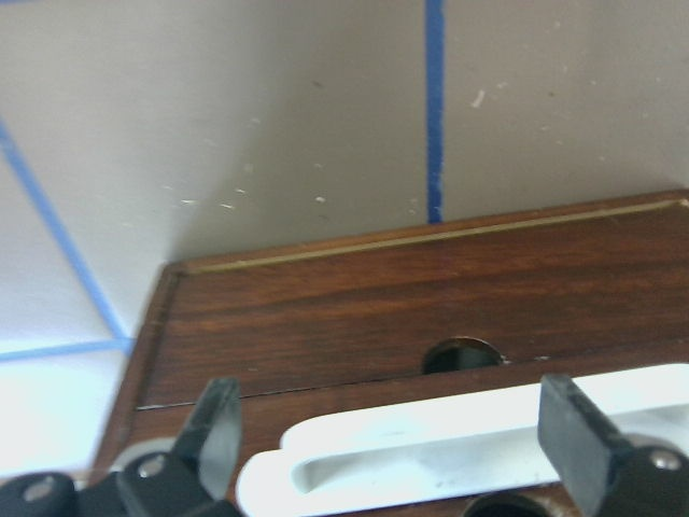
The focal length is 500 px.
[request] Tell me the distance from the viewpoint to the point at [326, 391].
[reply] The point at [326, 391] has a depth from the camera of 23.8 cm.
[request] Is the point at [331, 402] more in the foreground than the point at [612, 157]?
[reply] Yep.
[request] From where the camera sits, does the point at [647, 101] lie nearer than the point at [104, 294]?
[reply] Yep.
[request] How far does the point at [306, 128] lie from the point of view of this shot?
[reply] Along the camera's viewing axis, the point at [306, 128] is 28.2 cm out.
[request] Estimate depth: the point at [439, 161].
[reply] In this image, the depth of the point at [439, 161] is roughly 29.9 cm.
